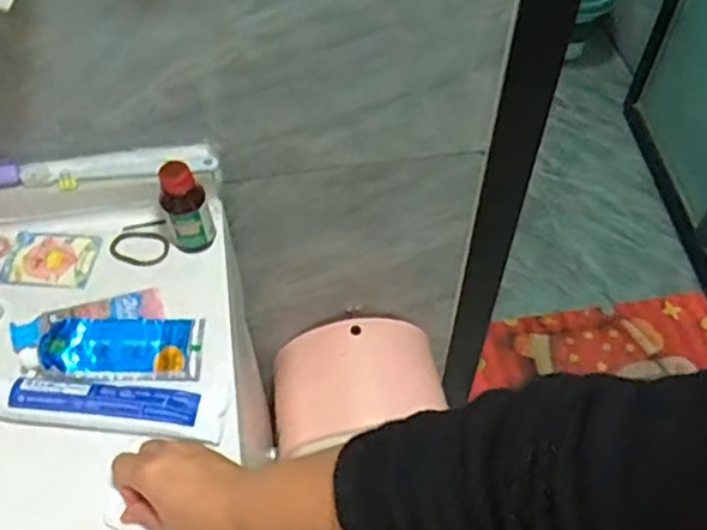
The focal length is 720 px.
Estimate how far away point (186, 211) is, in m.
0.666
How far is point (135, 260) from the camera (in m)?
0.717
